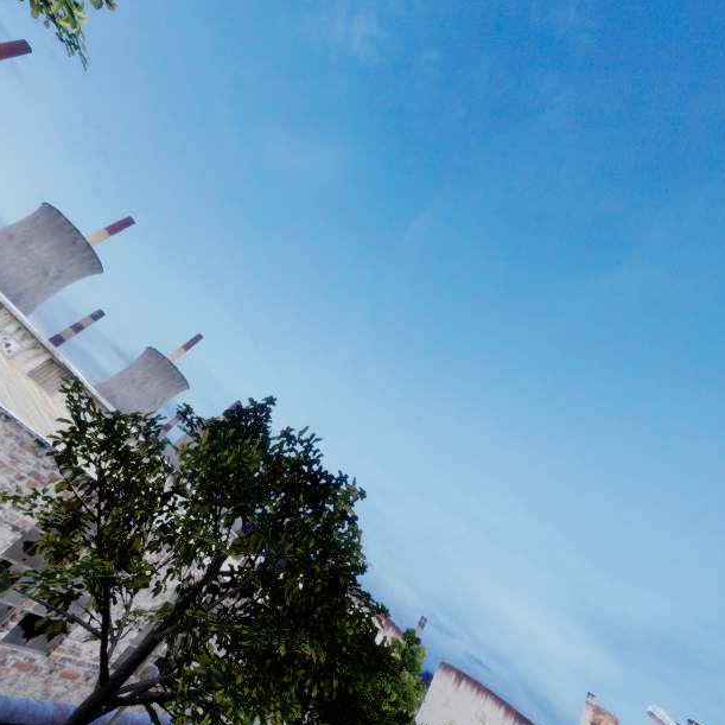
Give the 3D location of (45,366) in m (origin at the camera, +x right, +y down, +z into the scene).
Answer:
(-26.59, 0.33, 30.95)

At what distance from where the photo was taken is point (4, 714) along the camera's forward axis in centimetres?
742

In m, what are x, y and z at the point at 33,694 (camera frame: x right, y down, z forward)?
(-9.05, 9.07, 10.21)

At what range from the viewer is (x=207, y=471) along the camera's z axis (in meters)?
5.77

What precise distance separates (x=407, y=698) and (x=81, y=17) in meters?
35.2

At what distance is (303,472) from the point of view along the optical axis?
18.9 feet

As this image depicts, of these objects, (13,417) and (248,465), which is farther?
(13,417)

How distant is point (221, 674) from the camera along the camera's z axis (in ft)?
17.2

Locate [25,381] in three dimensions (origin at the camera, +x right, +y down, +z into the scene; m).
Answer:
(-10.74, 0.61, 11.76)

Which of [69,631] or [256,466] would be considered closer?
[256,466]

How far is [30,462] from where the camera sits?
27.8 ft

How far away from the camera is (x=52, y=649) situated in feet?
34.0

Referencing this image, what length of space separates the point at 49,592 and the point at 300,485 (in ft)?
14.1

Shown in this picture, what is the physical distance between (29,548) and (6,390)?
16.1m

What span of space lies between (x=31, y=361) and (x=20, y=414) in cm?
2382

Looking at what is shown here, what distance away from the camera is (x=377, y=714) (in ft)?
45.3

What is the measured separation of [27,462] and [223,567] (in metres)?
11.6

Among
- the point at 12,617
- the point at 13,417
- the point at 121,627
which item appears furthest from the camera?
the point at 12,617

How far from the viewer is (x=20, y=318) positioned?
24.6 meters

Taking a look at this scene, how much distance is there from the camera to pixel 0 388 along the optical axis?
8573 mm

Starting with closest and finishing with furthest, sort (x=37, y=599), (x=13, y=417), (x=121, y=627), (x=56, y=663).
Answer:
(x=37, y=599)
(x=121, y=627)
(x=13, y=417)
(x=56, y=663)

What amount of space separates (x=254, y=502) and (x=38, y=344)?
3036 cm

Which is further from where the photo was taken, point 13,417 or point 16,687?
point 16,687
